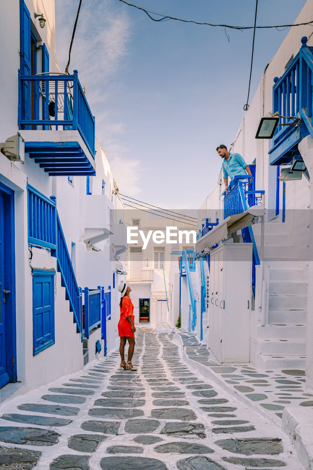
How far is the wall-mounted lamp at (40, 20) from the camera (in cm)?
691.4
